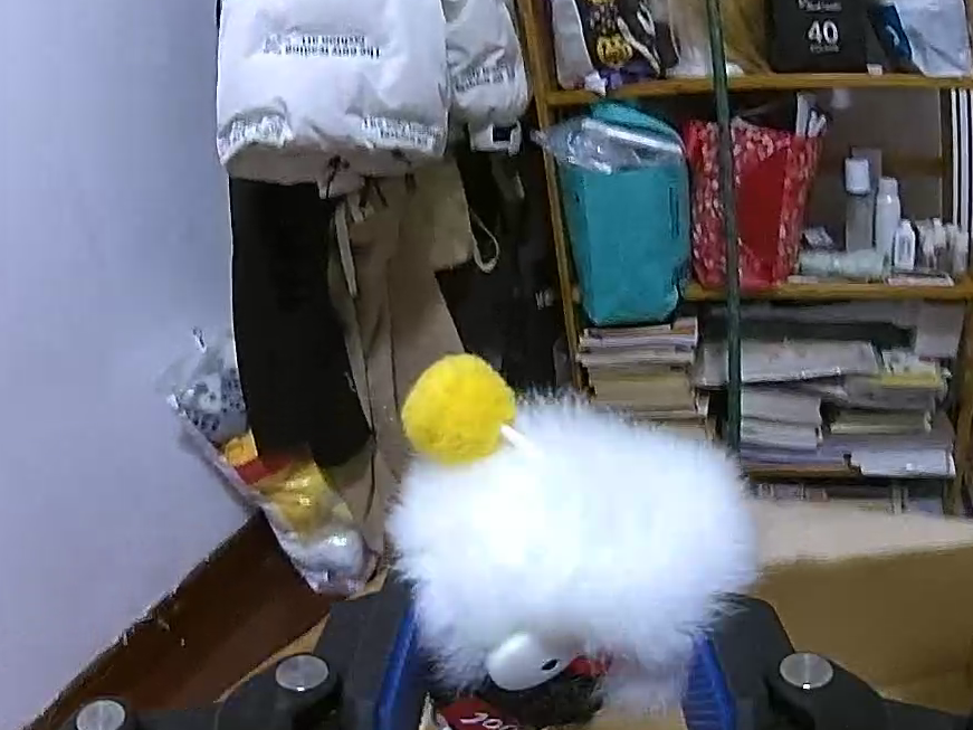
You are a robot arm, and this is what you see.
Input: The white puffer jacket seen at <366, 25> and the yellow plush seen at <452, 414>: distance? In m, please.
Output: I get 0.747 metres.
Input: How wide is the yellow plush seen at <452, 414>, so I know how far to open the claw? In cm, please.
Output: I'd say 1.4 centimetres.
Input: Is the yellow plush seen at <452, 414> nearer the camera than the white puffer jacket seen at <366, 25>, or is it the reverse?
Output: The yellow plush is the nearer one.
